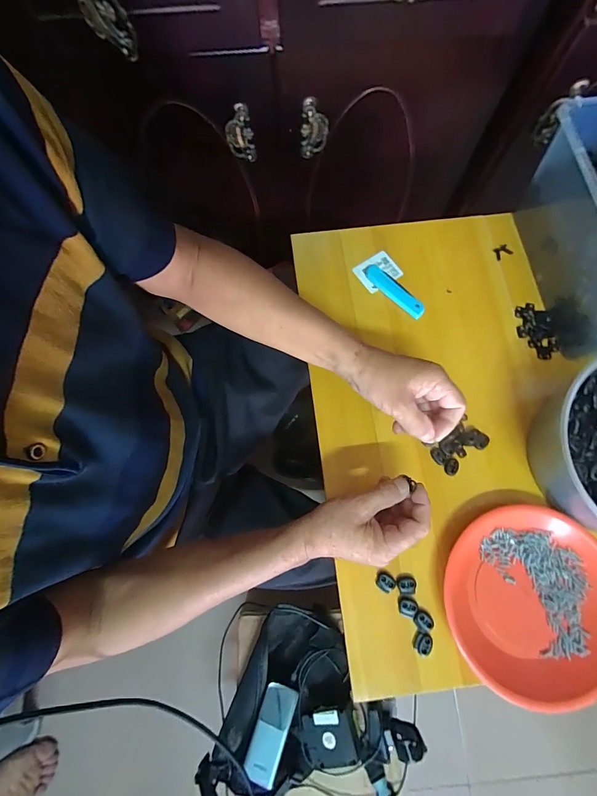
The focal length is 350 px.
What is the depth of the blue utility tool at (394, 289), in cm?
49.4
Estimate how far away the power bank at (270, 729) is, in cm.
55.4
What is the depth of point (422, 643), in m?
0.383
